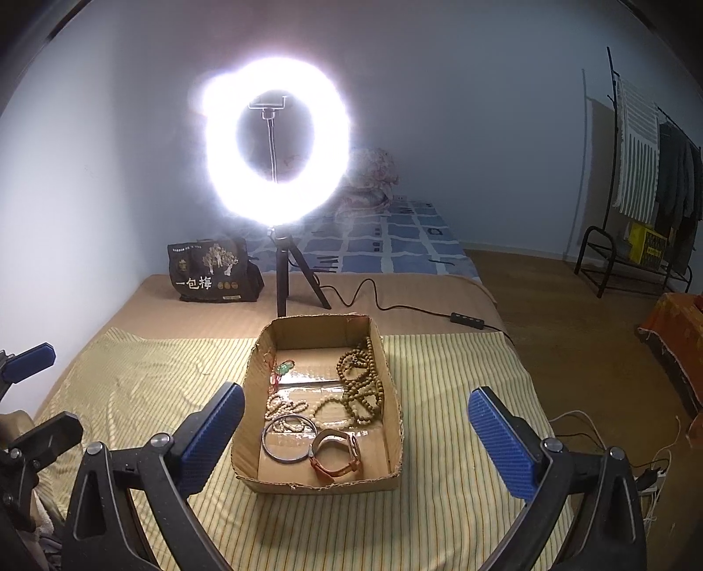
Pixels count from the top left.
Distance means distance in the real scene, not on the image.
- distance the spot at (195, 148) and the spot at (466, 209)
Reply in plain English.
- They're about 158 centimeters apart.
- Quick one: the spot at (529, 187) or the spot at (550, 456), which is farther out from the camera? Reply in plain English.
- Probably the spot at (529, 187).
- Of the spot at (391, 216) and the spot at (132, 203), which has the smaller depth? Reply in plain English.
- I'd say the spot at (132, 203).
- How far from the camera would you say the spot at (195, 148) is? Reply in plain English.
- It's 80 centimeters away.
